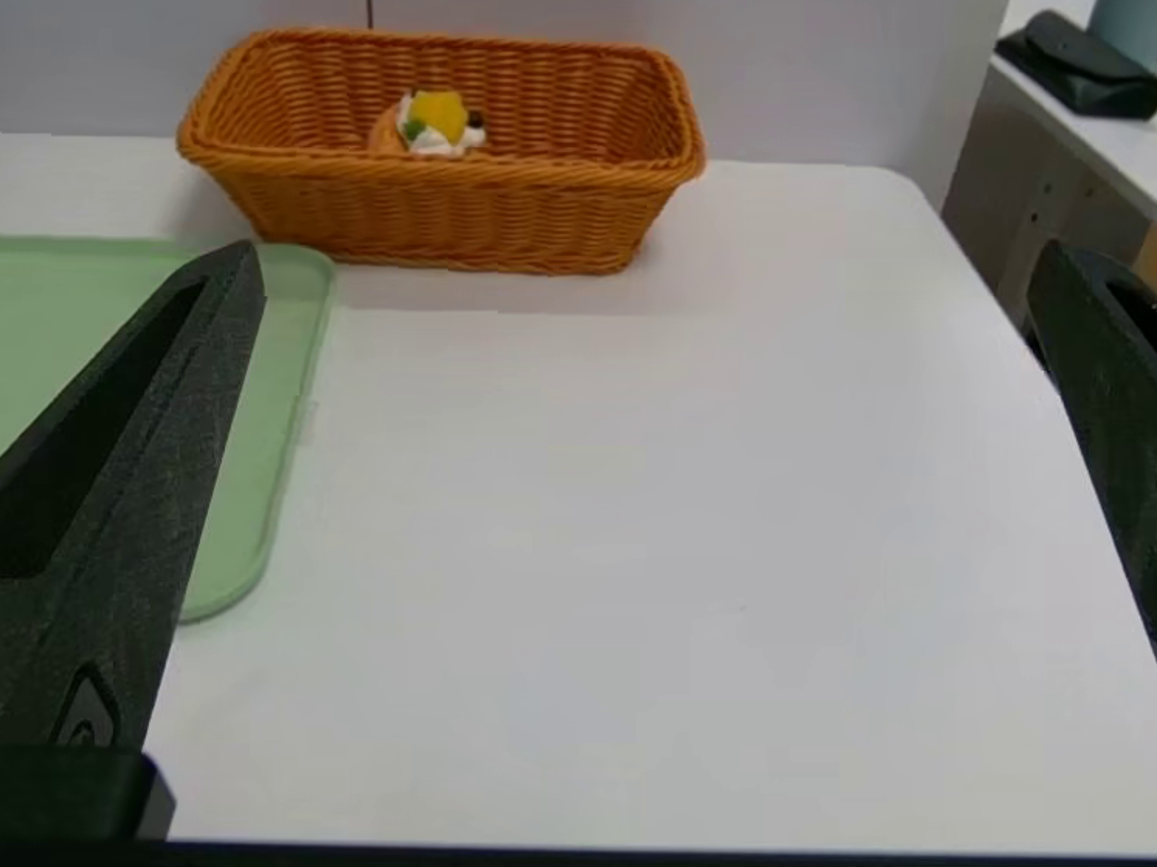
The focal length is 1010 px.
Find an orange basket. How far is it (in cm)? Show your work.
Pixel: (537, 205)
Edges: (178, 136), (703, 166)
Size in the image = √((703 − 178)² + (166 − 136)²) = 526 px
Actual size ≈ 28.3 cm
Distance from the camera = focal length × actual size ÷ size in the image = 1010 × 28.3 ÷ 526 = 54.3 cm
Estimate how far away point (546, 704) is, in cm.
37.6
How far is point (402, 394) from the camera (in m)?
0.513
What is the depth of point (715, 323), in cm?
58.3
